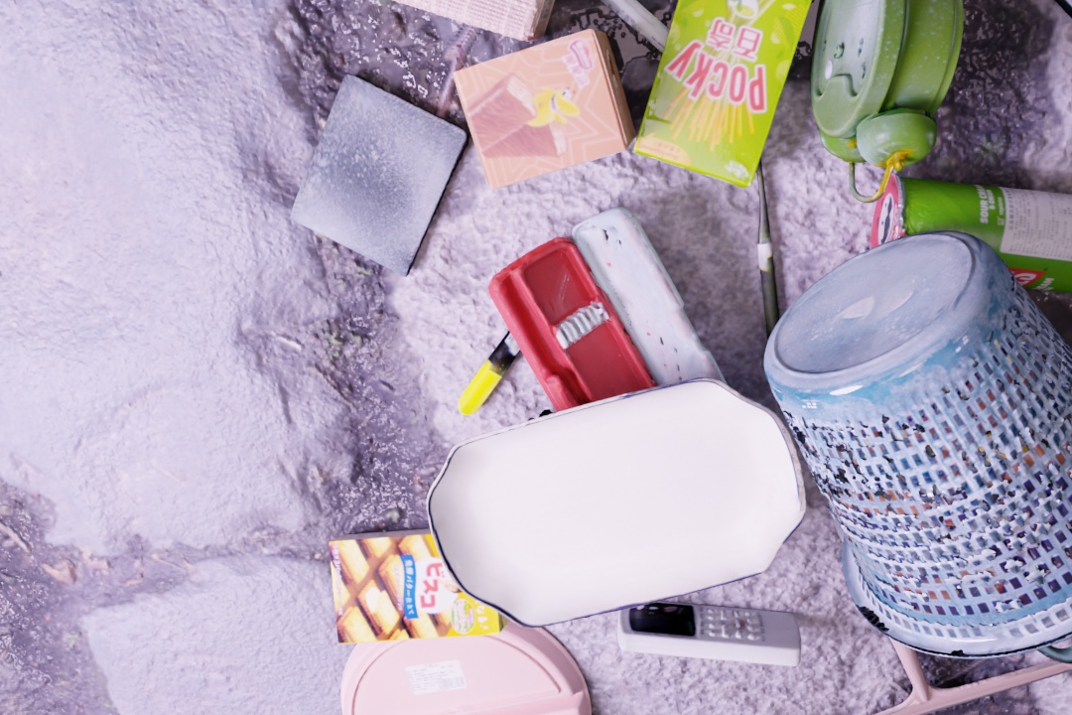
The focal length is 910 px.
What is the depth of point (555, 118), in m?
0.573
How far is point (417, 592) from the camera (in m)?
0.741
